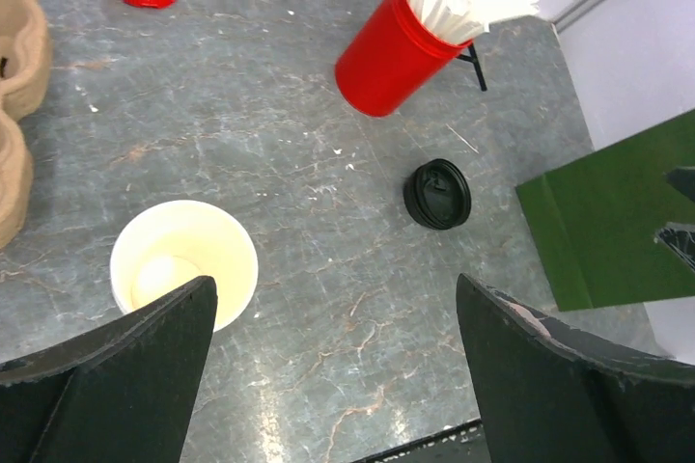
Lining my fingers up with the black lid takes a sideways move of 5.2in right.
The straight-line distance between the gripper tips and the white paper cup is 7.6in.
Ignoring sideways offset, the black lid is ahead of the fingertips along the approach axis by 12.4in.
